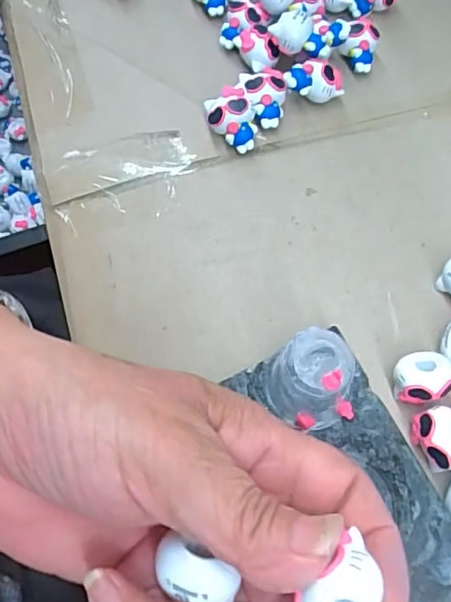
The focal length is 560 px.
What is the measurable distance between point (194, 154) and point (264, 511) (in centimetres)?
20.2

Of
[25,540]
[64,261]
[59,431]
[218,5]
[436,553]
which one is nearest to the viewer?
[59,431]

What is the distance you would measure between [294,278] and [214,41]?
0.162m

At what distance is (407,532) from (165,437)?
125 millimetres

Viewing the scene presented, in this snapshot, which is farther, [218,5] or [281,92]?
[218,5]

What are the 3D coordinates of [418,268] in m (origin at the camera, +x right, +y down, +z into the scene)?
(0.099, -0.017, 0.284)

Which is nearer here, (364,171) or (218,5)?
(364,171)

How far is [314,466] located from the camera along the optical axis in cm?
18.1

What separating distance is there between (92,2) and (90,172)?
130mm

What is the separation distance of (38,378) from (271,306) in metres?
0.138

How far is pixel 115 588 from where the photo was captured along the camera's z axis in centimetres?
17.0

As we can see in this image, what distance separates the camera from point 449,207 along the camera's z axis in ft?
0.976

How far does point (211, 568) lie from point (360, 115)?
9.97 inches

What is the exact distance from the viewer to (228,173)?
0.988 ft

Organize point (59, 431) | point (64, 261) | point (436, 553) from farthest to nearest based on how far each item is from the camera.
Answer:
point (64, 261), point (436, 553), point (59, 431)

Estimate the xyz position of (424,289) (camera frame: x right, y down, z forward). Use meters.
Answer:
(0.101, -0.006, 0.280)

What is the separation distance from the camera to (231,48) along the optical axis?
327mm

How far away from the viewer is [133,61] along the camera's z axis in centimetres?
32.5

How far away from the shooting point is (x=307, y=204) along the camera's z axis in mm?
294

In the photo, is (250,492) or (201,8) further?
(201,8)

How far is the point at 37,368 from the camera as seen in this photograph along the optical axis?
0.168 m

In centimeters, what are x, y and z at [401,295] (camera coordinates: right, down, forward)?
(8.9, -0.3, 28.0)

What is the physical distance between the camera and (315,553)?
0.496 feet
